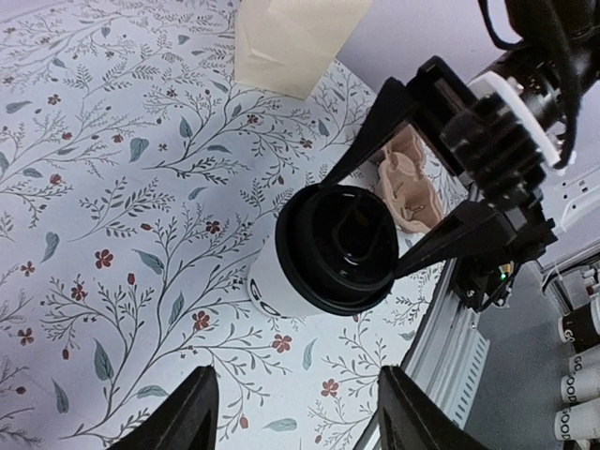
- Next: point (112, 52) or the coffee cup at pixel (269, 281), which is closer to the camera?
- the coffee cup at pixel (269, 281)
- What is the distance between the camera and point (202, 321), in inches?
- ~9.7in
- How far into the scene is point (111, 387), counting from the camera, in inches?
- ~7.3in
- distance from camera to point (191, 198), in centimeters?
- ~29.4cm
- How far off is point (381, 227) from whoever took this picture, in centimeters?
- ~20.3cm
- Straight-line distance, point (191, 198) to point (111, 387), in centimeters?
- ~18.4cm
